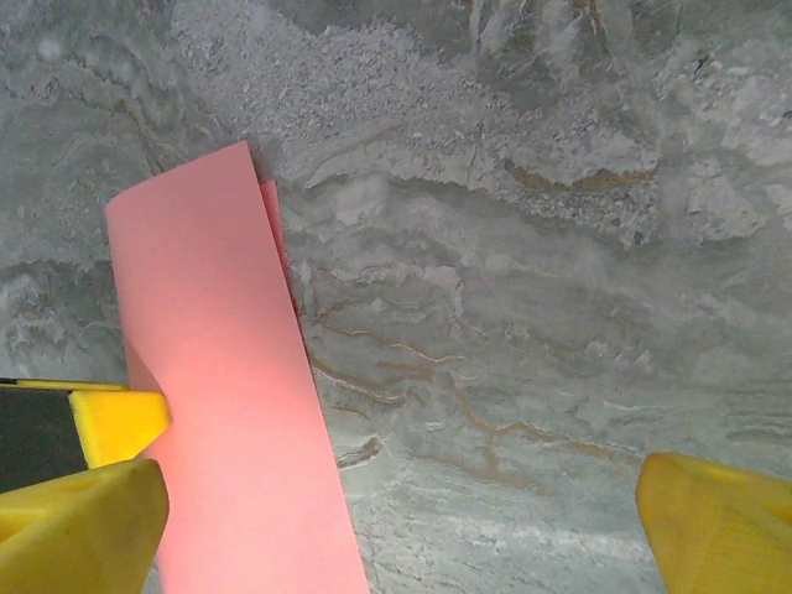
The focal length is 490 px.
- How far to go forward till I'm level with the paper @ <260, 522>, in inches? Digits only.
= 3.1
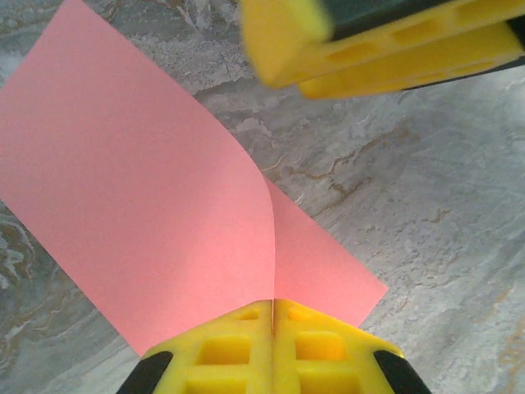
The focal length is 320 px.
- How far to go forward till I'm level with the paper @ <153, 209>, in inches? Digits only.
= 2.8
